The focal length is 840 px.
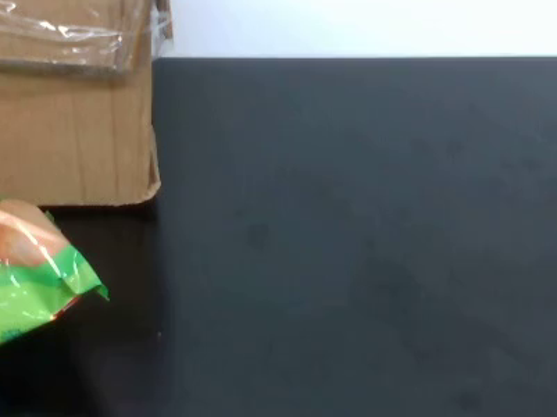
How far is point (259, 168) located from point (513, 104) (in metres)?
0.216

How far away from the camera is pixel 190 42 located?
2.199ft

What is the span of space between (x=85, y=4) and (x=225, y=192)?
0.157 metres

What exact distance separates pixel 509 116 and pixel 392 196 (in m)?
0.146

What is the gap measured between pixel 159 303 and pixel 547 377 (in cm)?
20.2

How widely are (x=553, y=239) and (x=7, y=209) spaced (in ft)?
1.056

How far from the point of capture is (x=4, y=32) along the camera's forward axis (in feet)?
1.320

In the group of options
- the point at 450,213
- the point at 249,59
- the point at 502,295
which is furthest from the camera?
the point at 249,59

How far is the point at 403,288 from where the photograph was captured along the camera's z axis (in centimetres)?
46.8

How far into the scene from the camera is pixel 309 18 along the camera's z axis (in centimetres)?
67.5

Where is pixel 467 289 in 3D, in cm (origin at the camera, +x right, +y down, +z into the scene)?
(10.5, 4.6, 47.2)

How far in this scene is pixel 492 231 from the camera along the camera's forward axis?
51.8cm

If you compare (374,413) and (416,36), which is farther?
(416,36)

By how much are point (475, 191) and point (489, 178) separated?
20 mm

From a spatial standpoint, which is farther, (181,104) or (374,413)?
(181,104)

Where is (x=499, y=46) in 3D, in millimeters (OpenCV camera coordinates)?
(182, -133, 720)

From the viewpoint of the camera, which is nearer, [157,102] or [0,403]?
[0,403]

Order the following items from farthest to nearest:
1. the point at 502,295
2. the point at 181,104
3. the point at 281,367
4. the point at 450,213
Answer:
the point at 181,104 → the point at 450,213 → the point at 502,295 → the point at 281,367

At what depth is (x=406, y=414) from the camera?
0.396m

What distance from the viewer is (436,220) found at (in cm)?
52.1

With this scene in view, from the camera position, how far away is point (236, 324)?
0.432m

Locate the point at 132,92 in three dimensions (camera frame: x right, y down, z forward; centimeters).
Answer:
(-7.7, -6.1, 44.8)

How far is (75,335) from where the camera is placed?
41.4 centimetres
